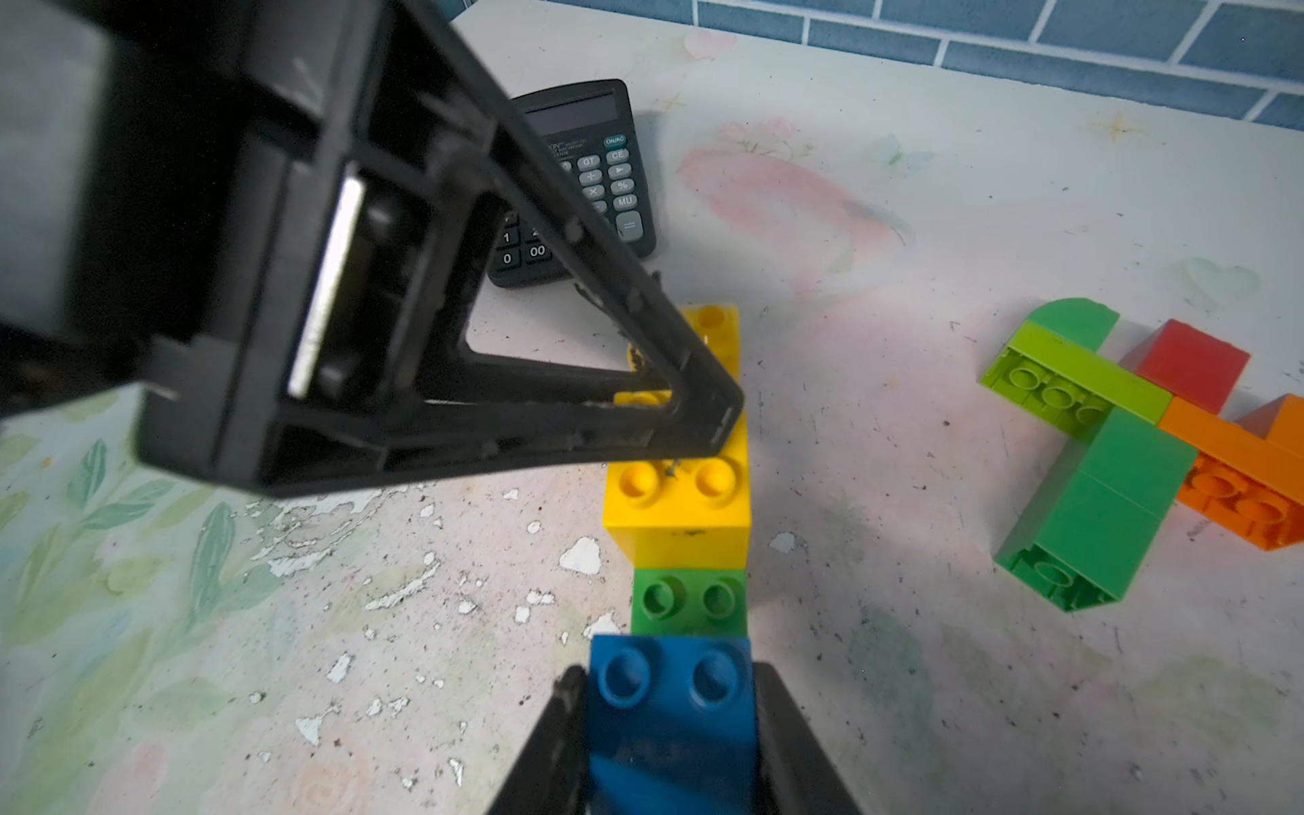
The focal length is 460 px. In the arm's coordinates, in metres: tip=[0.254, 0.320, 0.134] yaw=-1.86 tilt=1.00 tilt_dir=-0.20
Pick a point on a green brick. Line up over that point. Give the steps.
Green brick: pixel (685, 601)
Going straight down, the gripper lands at: (661, 684)
Gap right in the picture: about 0.004 m
Gap up in the picture: about 0.018 m
Picture right, in the arm's axes = (cos(yaw), sin(yaw)) = (cos(-1.86), sin(-1.86)) = (-0.285, -0.958)
Picture up, in the arm's axes = (-sin(yaw), cos(yaw)) = (0.958, -0.285)
Move = gap right * picture right + gap up * picture up = 0.004 * (-0.285, -0.958) + 0.018 * (0.958, -0.285) = (0.016, -0.009) m
Goal = tip + move = (0.254, 0.320) + (0.016, -0.009) = (0.270, 0.311) m
Length of the move = sqrt(0.016^2 + (-0.009)^2) = 0.018 m
Lined up before moving (within 0.02 m)? 0.018 < 0.02, so yes
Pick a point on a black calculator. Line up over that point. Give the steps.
Black calculator: pixel (581, 117)
Going straight down, the gripper lands at: (661, 684)
Gap right in the picture: about -0.075 m
Gap up in the picture: about 0.368 m
Picture right, in the arm's axes = (cos(yaw), sin(yaw)) = (cos(-1.86), sin(-1.86)) = (-0.285, -0.958)
Picture up, in the arm's axes = (-sin(yaw), cos(yaw)) = (0.958, -0.285)
Move = gap right * picture right + gap up * picture up = -0.075 * (-0.285, -0.958) + 0.368 * (0.958, -0.285) = (0.374, -0.033) m
Goal = tip + move = (0.254, 0.320) + (0.374, -0.033) = (0.628, 0.287) m
Length of the move = sqrt(0.374^2 + (-0.033)^2) = 0.375 m
Lined up before moving (within 0.02 m)? 0.375 >= 0.02, so no
